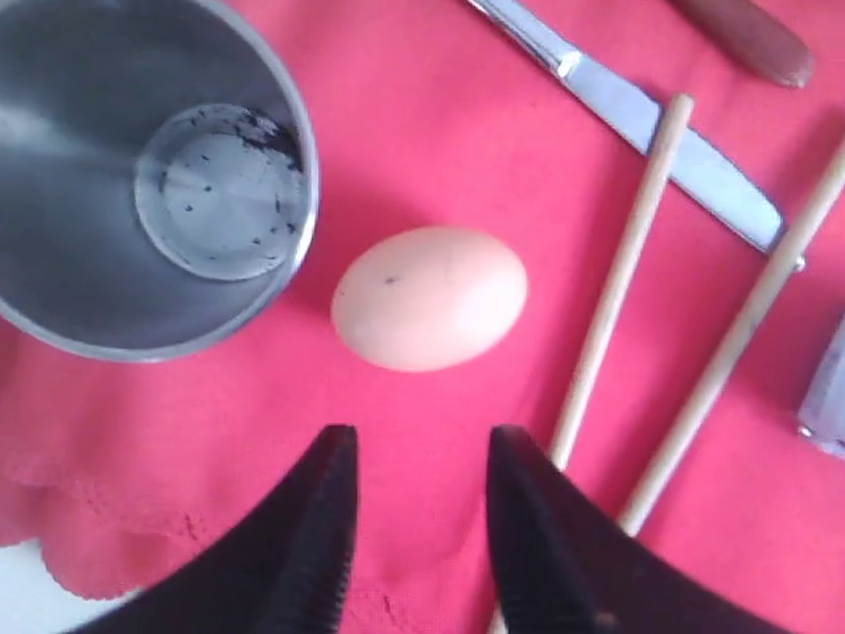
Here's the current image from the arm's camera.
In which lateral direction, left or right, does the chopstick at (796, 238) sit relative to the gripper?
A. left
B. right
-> B
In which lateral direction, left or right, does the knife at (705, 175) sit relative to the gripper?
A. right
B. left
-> A
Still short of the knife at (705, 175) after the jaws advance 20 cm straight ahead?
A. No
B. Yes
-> A
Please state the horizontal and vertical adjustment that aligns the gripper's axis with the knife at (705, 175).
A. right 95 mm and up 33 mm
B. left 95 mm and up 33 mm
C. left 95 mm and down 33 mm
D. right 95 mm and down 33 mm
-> A
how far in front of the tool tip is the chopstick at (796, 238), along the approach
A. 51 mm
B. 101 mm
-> B
